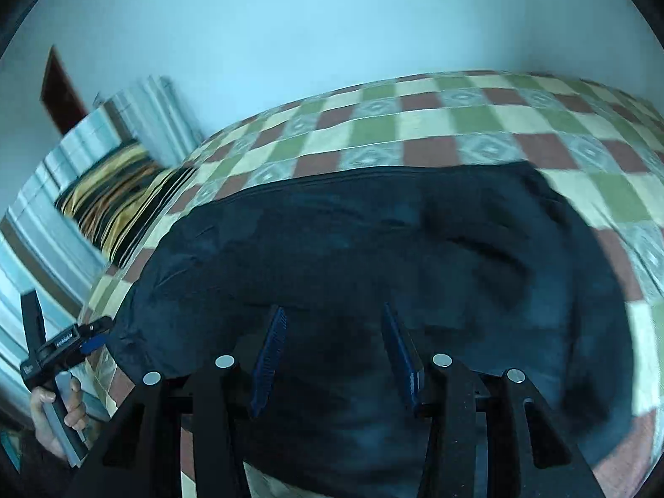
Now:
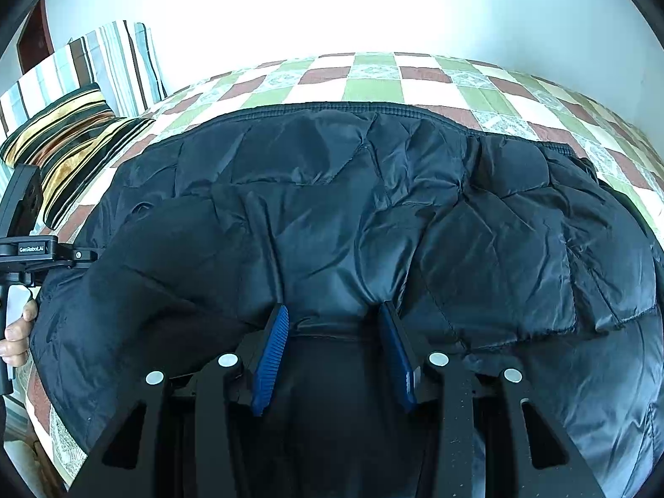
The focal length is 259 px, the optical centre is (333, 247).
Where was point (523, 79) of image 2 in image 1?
[519, 80]
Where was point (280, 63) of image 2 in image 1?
[299, 104]
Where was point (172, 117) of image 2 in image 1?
[212, 166]
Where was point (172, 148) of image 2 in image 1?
[214, 212]
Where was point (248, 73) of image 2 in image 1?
[272, 118]
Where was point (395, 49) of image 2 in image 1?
[398, 74]
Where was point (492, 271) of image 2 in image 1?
[407, 291]
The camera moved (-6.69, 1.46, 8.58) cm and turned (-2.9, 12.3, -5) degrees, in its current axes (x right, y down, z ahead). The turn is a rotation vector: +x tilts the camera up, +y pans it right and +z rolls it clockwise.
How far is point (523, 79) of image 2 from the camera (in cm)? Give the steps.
In image 1: (519, 80)
Lens distortion: too large to triangulate
Estimated depth ≈ 40.7 cm
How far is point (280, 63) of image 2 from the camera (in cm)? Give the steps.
In image 1: (299, 104)
Lens distortion: too large to triangulate
Estimated depth ≈ 57.2 cm
